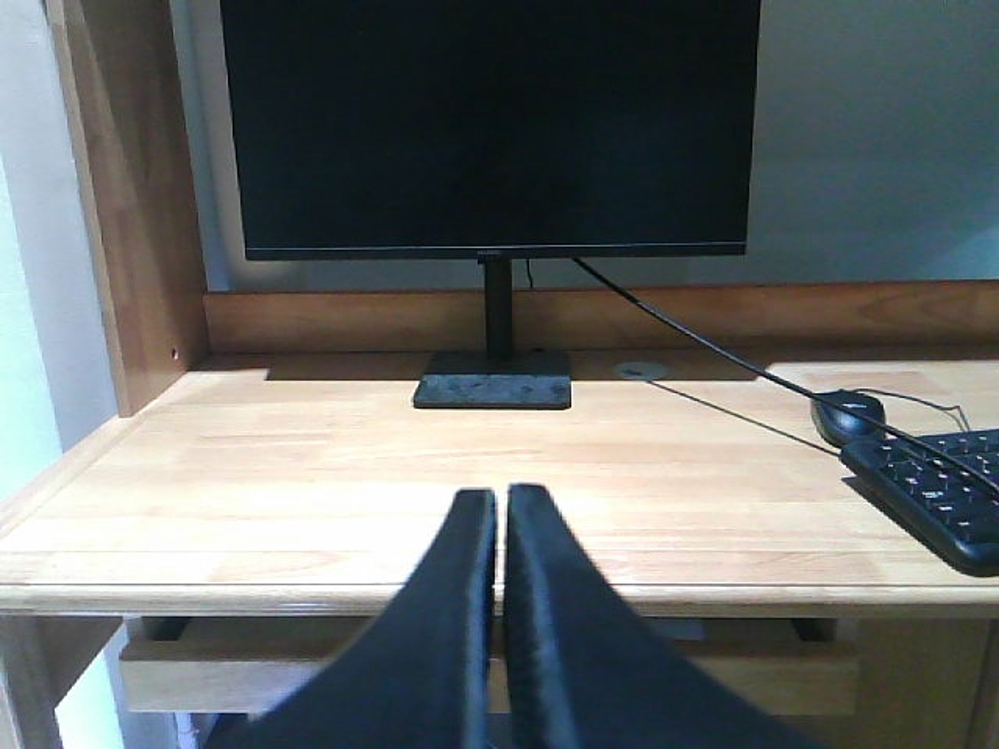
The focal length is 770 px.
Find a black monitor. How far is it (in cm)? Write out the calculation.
Position in the image: (489, 127)
Opposite edges: (241, 204), (748, 204)
Apparent span = 748 - 241 = 507 px
Physical span: about 54.0 cm
Distance = focal length * physical span / apparent span = 770 * 54.0 / 507 = 82.0 cm
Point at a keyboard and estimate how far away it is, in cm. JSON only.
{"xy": [942, 493], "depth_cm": 59.2}
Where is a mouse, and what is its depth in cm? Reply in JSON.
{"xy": [849, 415], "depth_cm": 73.2}
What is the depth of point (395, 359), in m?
0.98
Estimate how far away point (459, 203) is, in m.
0.83
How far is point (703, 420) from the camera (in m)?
0.79
